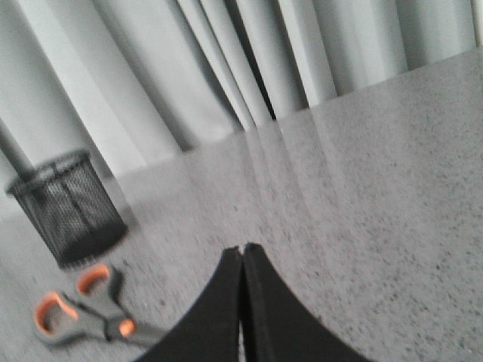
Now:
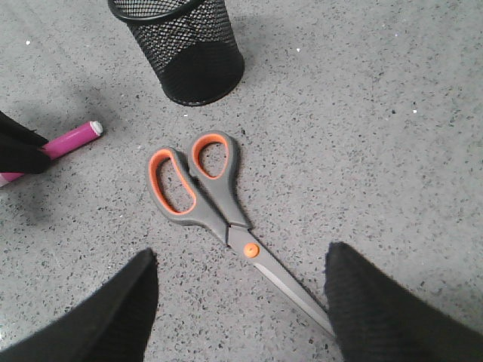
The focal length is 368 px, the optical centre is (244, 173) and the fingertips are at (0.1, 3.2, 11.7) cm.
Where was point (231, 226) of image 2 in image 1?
[110, 323]
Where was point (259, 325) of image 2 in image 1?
out of view
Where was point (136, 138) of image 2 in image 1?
[24, 304]
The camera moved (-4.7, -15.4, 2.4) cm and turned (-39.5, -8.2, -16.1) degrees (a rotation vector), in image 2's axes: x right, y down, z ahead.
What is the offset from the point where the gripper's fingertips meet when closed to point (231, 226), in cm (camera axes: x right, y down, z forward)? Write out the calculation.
Match in image 1: (110, 323)
Lens distortion: small
Without the rotation = (110, 323) rotated by (39.5, 8.2, 16.1) degrees = (170, 26)
Parallax in y = 26 − 226 = -200 px
Pixels from centre = 26 − 173 = -147 px
Depth = (focal length × move down − pixels from centre × move ahead) ÷ parallax = (368 × (-15.4) − (-147) × 2.4) ÷ (-200) = (-5667.2 − (-352.8)) ÷ (-200) = -5314.4 ÷ (-200) = 26.6 cm
Right of the camera = (x − centre x) × depth ÷ focal length = (231 − 244) × 26.6 ÷ 368 = -0.9 cm
Down from the camera = (y − centre y) × depth ÷ focal length = (226 − 173) × 26.6 ÷ 368 = 3.8 cm
From the fingertips = (right, down, depth) − fingertips = (-0.9, 3.8, 26.6) − (0.1, 3.2, 11.7) = (-1.0, 0.6, 14.9) cm
Between the fingers? no
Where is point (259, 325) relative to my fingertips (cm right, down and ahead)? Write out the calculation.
Match in image 1: out of view, so can't triangulate
Depth ≈ 23.1 cm
Right of the camera = (x − centre x) × depth ÷ focal length = (259 − 244) × 23.1 ÷ 368 = 0.9 cm
Down from the camera = (y − centre y) × depth ÷ focal length = (325 − 173) × 23.1 ÷ 368 = 9.5 cm
From the fingertips = (right, down, depth) − fingertips = (0.9, 9.5, 23.1) − (0.1, 3.2, 11.7) = (0.8, 6.3, 11.4) cm
Between the fingers? no
